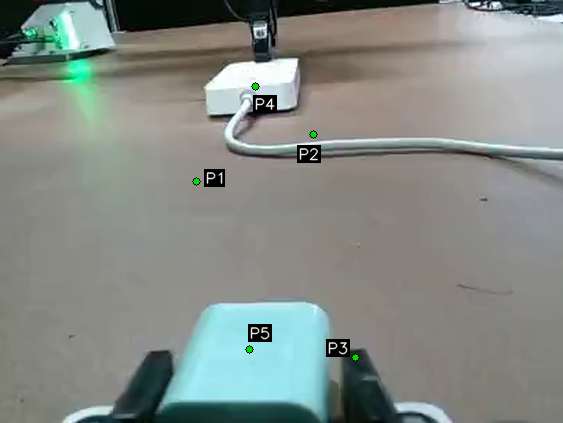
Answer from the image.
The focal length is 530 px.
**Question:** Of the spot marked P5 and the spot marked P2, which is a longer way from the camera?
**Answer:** the spot marked P2

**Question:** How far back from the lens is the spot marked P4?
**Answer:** 49.1 cm

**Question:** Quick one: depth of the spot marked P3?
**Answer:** 14.2 cm

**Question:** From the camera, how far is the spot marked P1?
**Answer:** 34.9 cm

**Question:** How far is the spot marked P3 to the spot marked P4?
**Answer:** 38.5 cm

